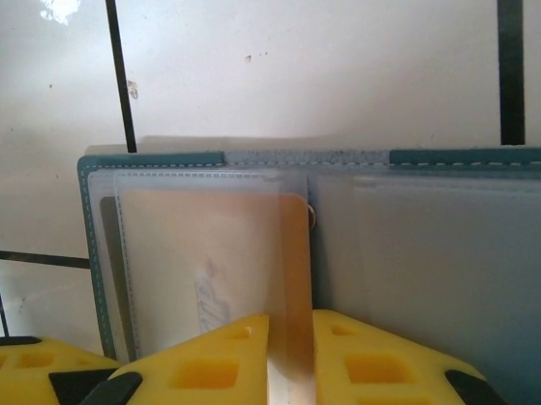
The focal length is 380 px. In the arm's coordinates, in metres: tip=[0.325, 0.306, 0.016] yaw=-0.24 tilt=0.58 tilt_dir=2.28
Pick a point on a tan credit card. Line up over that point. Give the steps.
Tan credit card: at (206, 255)
Where the gripper would land: (291, 332)
Error right in the picture ≈ -0.020 m
Error up in the picture ≈ 0.018 m
Picture right, in the arm's axes = (cos(yaw), sin(yaw)) = (cos(-0.24), sin(-0.24)) = (0.971, -0.238)
Picture up, in the arm's axes = (-sin(yaw), cos(yaw)) = (0.238, 0.971)
Move = error right · picture right + error up · picture up = -0.020 · (0.971, -0.238) + 0.018 · (0.238, 0.971) = (-0.015, 0.022) m
Target = tip + move = (0.325, 0.306) + (-0.015, 0.022) = (0.310, 0.328) m
Length of the move = √((-0.015)² + 0.022²) = 0.027 m
Lined up before moving (within 0.02 m)? 0.027 ≥ 0.02, so no
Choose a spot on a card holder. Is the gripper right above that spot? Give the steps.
Card holder: at (477, 160)
Where the gripper would land: (291, 332)
Error right in the picture ≈ 0.039 m
Error up in the picture ≈ 0.042 m
Picture right, in the arm's axes = (cos(yaw), sin(yaw)) = (cos(-0.24), sin(-0.24)) = (0.971, -0.238)
Picture up, in the arm's axes = (-sin(yaw), cos(yaw)) = (0.238, 0.971)
Move = error right · picture right + error up · picture up = 0.039 · (0.971, -0.238) + 0.042 · (0.238, 0.971) = (0.048, 0.032) m
Target = tip + move = (0.325, 0.306) + (0.048, 0.032) = (0.373, 0.338) m
Length of the move = √(0.048² + 0.032²) = 0.058 m
Lined up (within 0.02 m)? 0.058 ≥ 0.02, so no
